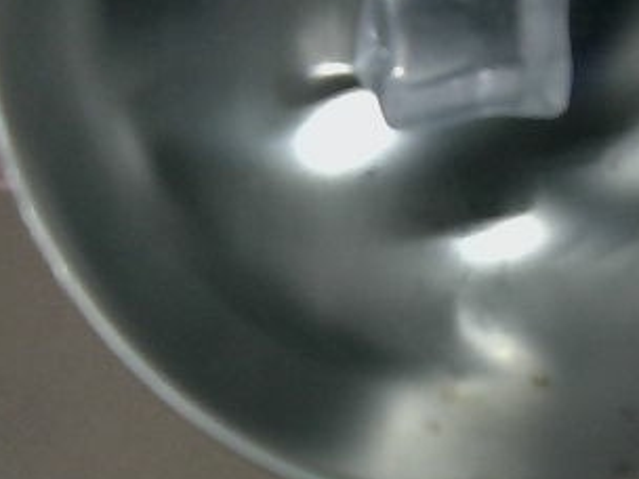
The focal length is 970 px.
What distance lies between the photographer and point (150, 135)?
10.6 cm

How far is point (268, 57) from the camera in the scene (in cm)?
10.8

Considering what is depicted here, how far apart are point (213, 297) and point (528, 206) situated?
0.038 m

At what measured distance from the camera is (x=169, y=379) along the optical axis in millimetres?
98

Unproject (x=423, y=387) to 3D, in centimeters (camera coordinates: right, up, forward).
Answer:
(1.1, -1.6, 10.4)

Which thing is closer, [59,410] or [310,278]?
[310,278]

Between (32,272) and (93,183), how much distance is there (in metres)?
0.152

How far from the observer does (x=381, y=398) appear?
10.3cm

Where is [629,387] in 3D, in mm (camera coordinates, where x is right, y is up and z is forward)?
(33, -16, 100)

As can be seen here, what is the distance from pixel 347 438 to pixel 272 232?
24mm

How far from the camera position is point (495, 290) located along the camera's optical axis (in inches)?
4.30

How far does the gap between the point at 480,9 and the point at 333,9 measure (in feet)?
0.053

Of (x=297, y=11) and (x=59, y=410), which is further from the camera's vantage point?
(x=59, y=410)

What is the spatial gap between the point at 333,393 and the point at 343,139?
0.028 m

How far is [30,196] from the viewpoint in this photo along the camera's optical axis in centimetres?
9.8

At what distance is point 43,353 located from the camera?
252 mm

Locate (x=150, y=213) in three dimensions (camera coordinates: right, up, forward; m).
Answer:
(-0.018, 0.003, 0.105)

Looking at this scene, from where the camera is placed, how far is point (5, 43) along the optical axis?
9.8cm

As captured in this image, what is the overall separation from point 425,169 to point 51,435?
180 mm

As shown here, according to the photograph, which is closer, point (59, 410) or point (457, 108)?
point (457, 108)

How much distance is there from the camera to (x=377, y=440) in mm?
99
